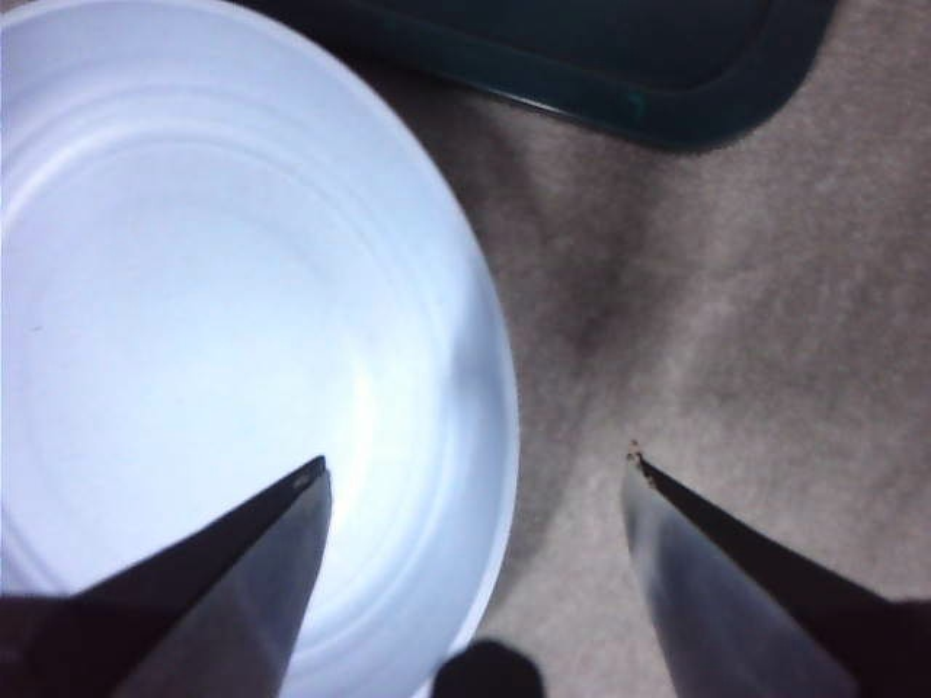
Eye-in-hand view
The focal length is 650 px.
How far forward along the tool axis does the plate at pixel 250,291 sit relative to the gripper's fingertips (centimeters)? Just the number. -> 6.6
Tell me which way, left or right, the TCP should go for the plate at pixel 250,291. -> left
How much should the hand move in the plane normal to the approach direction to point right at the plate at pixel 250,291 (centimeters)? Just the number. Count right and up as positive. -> -6.2, 2.2
